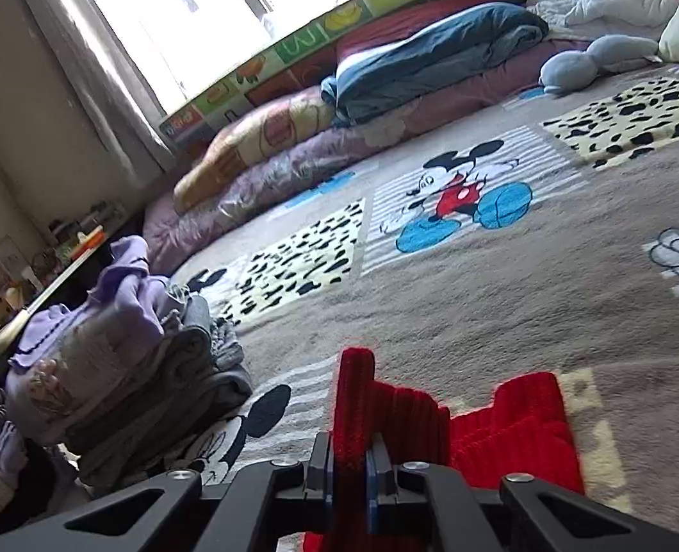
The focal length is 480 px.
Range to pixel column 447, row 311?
approximately 43.5 cm
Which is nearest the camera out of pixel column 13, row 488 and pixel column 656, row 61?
pixel column 13, row 488
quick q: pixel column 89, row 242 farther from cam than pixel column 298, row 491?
yes
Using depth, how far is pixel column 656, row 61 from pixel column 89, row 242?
approximately 181.5 cm
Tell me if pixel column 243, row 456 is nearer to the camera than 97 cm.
yes
